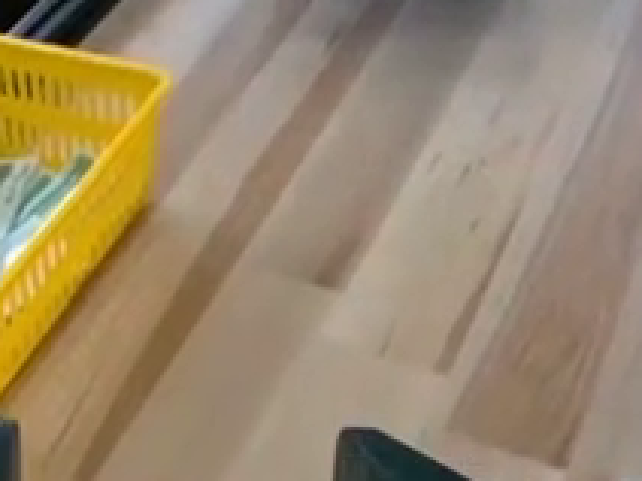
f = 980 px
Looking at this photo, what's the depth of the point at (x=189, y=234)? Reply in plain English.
The photo places the point at (x=189, y=234) at a depth of 39.6 cm.
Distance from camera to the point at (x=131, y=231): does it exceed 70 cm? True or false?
False.
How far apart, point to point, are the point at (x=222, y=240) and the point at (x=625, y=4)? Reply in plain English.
In the real scene, the point at (x=222, y=240) and the point at (x=625, y=4) are separated by 23.2 cm, point to point.
